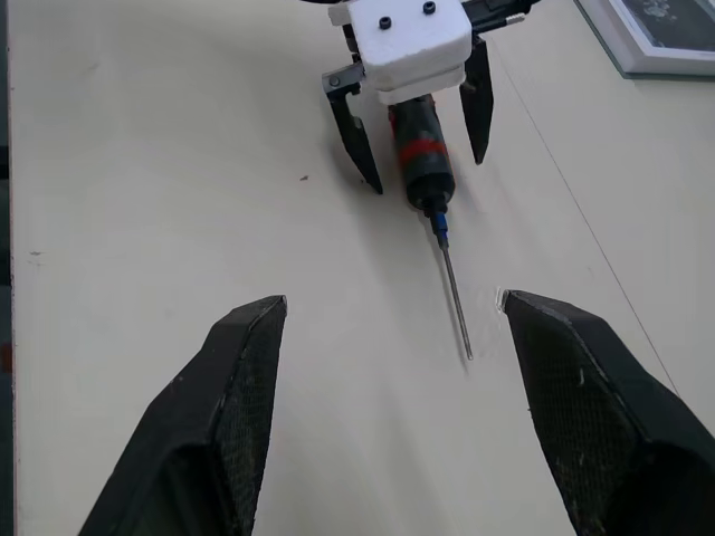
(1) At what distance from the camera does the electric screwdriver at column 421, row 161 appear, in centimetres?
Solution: 28.3 cm
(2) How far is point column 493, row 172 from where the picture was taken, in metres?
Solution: 0.336 m
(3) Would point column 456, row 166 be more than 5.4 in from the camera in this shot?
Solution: yes
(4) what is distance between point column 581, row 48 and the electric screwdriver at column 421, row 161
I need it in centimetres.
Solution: 30.8 cm
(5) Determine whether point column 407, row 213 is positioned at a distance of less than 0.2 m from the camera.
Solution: no
